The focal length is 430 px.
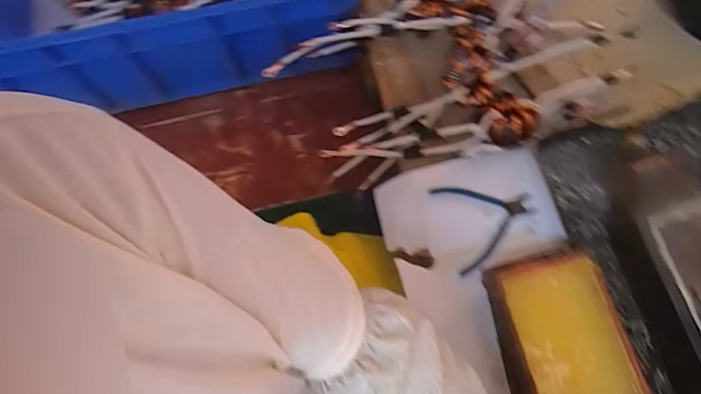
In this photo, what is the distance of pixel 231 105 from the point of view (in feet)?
2.65

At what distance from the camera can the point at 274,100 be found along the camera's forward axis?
818 millimetres

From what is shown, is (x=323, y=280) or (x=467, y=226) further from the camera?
(x=467, y=226)

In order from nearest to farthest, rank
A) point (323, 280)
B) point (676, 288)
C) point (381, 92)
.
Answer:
point (323, 280) → point (676, 288) → point (381, 92)

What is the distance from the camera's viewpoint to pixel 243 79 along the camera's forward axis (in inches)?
31.54

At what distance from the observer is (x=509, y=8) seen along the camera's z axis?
26.30 inches

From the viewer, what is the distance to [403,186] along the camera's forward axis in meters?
0.62

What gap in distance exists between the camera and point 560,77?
0.75m

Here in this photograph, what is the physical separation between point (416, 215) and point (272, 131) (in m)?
0.33

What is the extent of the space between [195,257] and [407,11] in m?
0.62

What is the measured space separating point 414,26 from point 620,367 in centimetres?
55.9

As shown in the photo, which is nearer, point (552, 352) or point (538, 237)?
point (552, 352)

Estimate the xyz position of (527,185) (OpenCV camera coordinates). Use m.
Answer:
(0.255, -0.017, 0.593)

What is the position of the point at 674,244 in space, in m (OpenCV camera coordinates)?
(0.388, 0.058, 0.476)

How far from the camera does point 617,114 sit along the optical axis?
0.60 metres

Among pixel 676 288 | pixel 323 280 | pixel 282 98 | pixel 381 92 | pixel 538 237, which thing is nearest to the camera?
pixel 323 280

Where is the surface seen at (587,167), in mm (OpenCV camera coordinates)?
(351, -44, 597)

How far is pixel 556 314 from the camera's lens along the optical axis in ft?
1.59

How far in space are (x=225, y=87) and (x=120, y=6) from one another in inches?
9.67

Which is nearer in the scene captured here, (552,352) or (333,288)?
(333,288)

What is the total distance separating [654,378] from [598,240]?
0.597 feet

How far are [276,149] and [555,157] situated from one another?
18.42 inches

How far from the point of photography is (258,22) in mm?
680
